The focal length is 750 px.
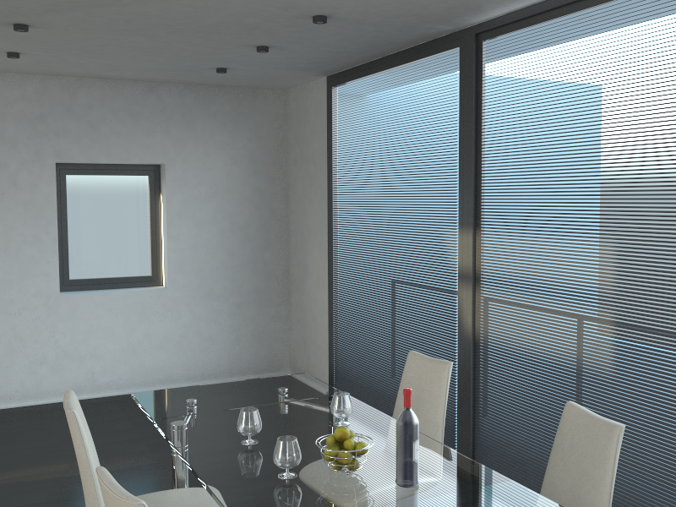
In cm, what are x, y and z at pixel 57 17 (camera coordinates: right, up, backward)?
(-155, 131, -418)

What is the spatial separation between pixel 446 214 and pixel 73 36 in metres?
2.57

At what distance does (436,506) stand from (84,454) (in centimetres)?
123

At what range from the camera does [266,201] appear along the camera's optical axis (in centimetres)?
701

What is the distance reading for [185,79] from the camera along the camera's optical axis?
6.38m

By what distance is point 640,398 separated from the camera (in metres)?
3.37

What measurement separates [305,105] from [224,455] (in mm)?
4356

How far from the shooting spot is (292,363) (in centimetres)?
713

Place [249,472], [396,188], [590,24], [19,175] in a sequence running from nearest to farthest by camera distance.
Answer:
[249,472] → [590,24] → [396,188] → [19,175]

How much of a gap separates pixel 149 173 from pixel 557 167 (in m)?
4.04

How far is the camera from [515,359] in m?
4.14

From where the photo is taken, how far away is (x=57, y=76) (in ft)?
20.2

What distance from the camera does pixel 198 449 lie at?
2868 millimetres

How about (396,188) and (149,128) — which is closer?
(396,188)

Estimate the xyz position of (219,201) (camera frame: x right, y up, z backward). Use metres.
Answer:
(-1.08, 0.47, -6.81)

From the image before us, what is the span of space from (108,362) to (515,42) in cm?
434

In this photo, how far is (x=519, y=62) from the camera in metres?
4.07

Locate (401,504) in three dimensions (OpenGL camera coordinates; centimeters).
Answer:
(20, -79, -234)

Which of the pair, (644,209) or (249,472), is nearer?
(249,472)

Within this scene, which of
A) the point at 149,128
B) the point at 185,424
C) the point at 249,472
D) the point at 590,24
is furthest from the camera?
the point at 149,128

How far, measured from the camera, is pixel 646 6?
3292mm

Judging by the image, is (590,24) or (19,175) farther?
(19,175)

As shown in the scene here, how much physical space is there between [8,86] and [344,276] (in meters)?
3.08
